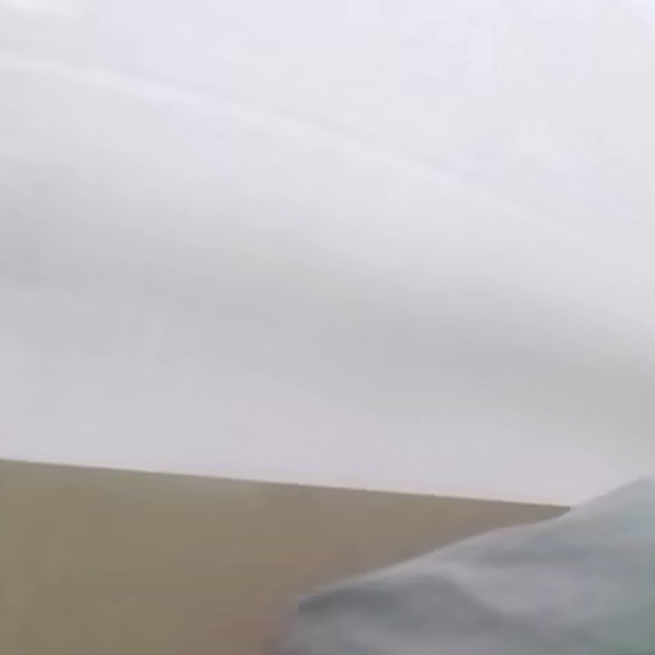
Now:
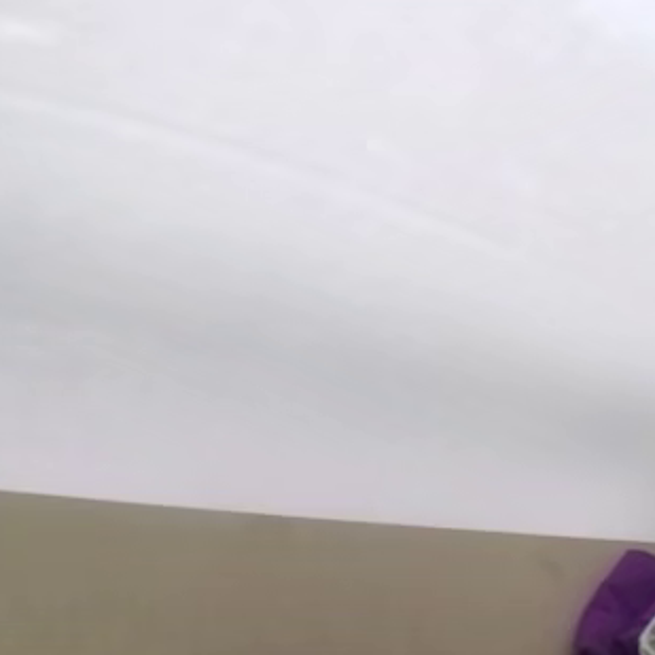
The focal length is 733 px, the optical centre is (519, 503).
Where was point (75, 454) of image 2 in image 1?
[97, 422]
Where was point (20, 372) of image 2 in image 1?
[40, 339]
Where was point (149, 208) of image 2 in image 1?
[170, 173]
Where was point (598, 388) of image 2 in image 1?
[631, 358]
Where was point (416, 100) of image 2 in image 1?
[445, 61]
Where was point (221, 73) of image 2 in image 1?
[243, 34]
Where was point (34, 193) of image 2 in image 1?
[52, 159]
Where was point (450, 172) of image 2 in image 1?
[480, 135]
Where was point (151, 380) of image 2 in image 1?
[174, 347]
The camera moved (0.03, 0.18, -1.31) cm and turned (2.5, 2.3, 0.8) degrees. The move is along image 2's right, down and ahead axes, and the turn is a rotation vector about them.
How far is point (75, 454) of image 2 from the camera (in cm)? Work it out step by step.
Same point in image 1: (97, 422)
Lens distortion: too large to triangulate
Depth: about 58.4 cm
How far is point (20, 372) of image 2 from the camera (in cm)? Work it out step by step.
Same point in image 1: (40, 339)
Lens distortion: too large to triangulate
Depth: about 49.4 cm
